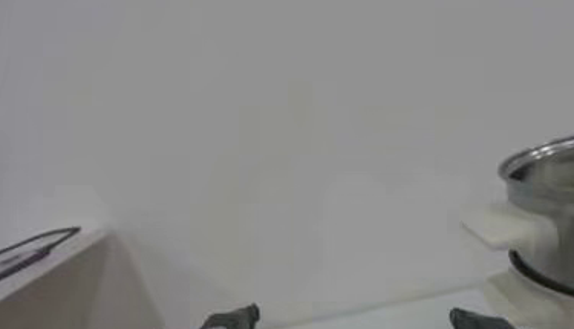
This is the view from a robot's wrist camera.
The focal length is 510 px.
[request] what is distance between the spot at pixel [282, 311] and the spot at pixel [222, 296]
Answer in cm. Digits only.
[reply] 9.1
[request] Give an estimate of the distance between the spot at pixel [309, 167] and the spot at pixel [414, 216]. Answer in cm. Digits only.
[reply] 16.4
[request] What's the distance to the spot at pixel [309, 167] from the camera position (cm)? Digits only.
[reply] 71.5
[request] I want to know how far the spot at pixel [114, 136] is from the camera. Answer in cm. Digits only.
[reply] 74.4
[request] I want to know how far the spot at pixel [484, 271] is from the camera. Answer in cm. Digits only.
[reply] 69.9
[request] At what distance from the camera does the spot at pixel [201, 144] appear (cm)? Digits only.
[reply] 73.0
